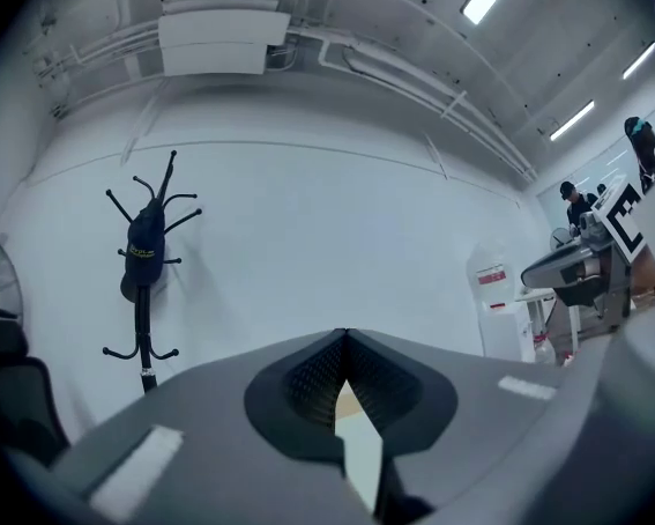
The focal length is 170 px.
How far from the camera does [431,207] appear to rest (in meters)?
1.131

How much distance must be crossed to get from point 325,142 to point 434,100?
119.5 centimetres

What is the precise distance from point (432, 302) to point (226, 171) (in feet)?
4.396

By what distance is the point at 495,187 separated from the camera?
5.820 ft

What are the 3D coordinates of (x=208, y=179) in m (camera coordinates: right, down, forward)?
(-0.612, -0.406, 0.749)

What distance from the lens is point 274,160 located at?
88.0cm

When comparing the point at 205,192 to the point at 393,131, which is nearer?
the point at 205,192

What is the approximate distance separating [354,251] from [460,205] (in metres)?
1.243

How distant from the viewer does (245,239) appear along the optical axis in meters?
0.729

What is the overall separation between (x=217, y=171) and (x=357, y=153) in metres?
0.892

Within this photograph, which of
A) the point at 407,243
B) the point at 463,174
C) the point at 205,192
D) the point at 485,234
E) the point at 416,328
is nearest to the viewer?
the point at 205,192

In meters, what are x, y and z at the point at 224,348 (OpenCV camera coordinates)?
(-0.396, 0.331, 0.595)

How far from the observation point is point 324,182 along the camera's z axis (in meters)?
0.924

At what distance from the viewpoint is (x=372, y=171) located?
1.059 meters

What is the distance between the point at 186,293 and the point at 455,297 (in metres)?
1.438

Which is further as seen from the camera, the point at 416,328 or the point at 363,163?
the point at 363,163

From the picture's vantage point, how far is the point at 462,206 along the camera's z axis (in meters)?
1.283

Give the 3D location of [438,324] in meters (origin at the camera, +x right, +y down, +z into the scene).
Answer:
(0.629, 0.367, 0.866)

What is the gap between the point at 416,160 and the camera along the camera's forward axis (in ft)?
4.179

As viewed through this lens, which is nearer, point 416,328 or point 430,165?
point 416,328

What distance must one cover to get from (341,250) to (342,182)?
1.425 ft

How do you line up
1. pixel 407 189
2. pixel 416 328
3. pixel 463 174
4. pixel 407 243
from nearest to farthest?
pixel 416 328, pixel 407 243, pixel 407 189, pixel 463 174

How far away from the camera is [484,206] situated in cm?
145.3
